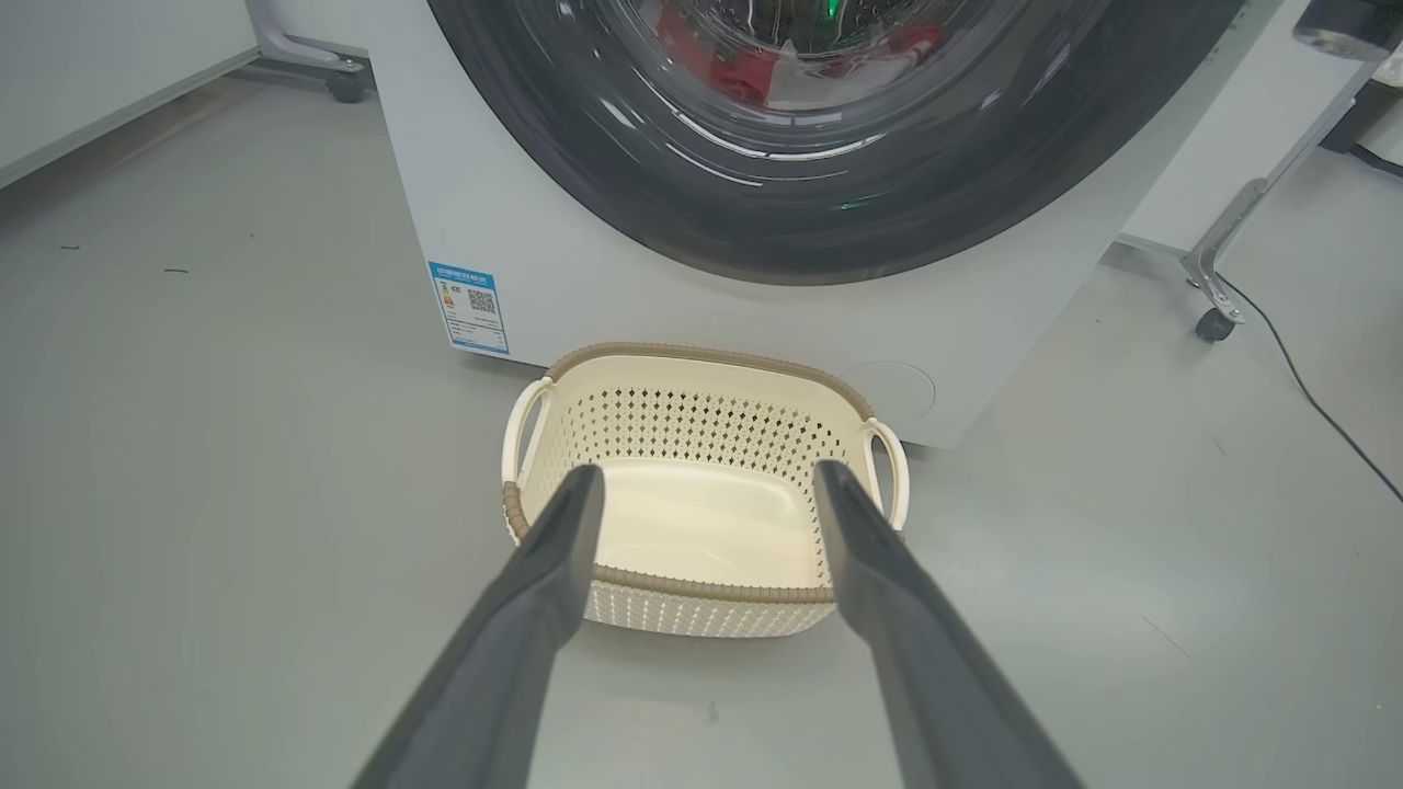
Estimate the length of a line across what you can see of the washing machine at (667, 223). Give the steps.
Real size ≈ 55.3 cm
Endpoints: (414, 223), (1122, 223)
Size in pixels = 1122 - 414 = 708 px
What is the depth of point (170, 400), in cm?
51.6
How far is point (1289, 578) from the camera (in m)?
0.57
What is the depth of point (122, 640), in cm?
37.0
